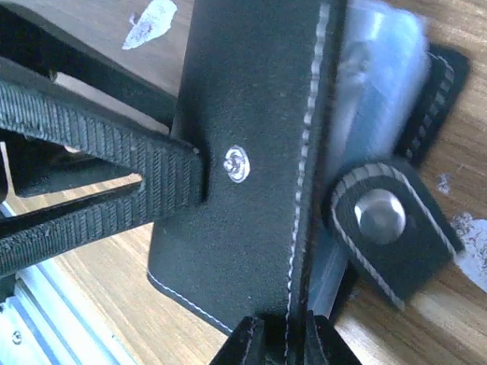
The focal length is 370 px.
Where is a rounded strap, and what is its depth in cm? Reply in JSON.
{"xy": [386, 223], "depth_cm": 8.4}
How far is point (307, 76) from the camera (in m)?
0.079
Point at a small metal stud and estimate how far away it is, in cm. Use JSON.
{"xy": [236, 163], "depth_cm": 9.4}
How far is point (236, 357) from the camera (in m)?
0.070
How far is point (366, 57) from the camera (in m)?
0.081
